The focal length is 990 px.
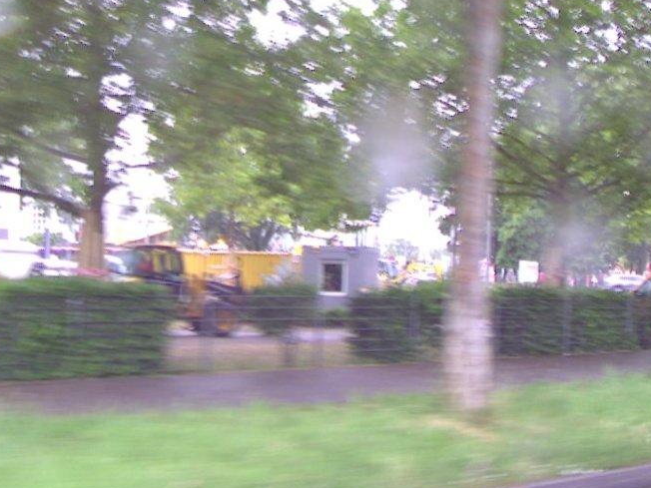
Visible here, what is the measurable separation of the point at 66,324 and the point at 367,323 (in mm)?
6971

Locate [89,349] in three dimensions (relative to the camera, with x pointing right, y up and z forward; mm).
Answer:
(-3750, -1615, 15353)

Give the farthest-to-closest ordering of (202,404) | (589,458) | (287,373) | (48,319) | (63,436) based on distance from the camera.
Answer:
(287,373) > (48,319) > (202,404) > (63,436) > (589,458)

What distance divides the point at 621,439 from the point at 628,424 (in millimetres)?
1531

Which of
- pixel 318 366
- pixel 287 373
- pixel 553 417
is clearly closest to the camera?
pixel 553 417

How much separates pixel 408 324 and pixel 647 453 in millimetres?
11538

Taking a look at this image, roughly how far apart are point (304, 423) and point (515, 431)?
2.06 m

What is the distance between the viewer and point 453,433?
936 cm

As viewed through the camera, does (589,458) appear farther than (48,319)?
No

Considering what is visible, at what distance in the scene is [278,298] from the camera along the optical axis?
1810 centimetres

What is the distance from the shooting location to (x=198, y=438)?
28.1ft

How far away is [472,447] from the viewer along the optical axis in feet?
26.4

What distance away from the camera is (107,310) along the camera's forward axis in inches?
614

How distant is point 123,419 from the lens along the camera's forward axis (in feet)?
32.8

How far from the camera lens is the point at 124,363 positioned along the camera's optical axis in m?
15.8

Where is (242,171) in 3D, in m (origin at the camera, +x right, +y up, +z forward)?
(-3.23, 2.68, 37.89)

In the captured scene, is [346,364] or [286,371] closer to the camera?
[286,371]

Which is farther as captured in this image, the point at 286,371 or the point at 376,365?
the point at 376,365

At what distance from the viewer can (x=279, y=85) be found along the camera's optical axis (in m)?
16.7

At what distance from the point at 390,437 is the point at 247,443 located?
3.96ft

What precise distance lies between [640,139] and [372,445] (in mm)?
23253

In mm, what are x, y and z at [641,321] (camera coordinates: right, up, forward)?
(8848, -2140, 28939)

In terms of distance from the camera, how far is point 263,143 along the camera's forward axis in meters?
17.7
